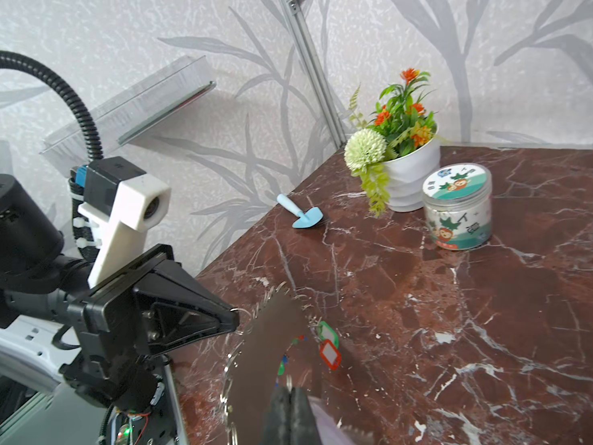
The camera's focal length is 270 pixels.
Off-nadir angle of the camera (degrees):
60
